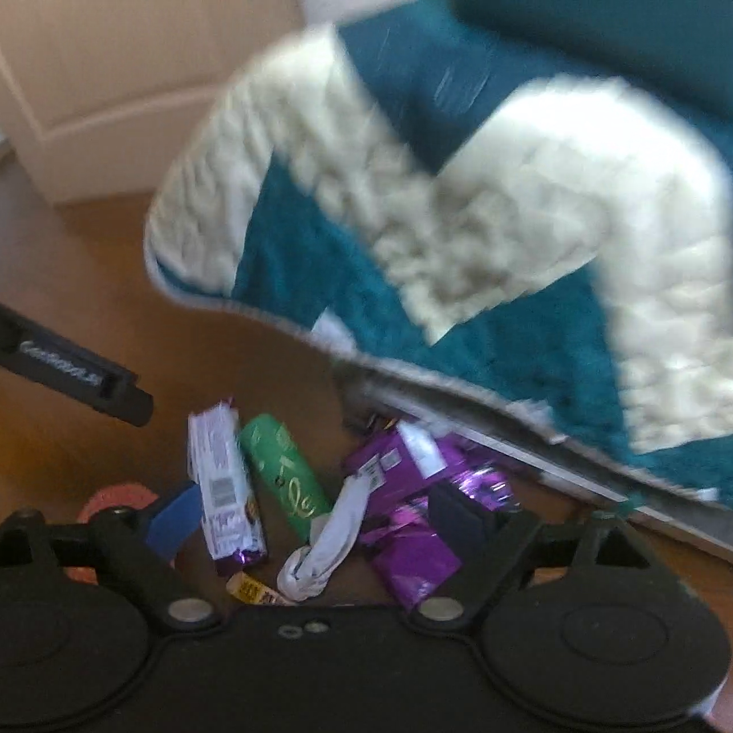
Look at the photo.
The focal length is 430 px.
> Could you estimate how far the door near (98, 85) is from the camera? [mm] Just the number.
573
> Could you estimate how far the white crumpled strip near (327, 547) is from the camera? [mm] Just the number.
354
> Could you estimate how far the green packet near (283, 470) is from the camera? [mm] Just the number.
411
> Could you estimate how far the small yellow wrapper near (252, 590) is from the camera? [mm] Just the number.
386
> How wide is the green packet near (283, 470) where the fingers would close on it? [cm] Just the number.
4.7
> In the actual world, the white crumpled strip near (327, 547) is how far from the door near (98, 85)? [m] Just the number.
0.850
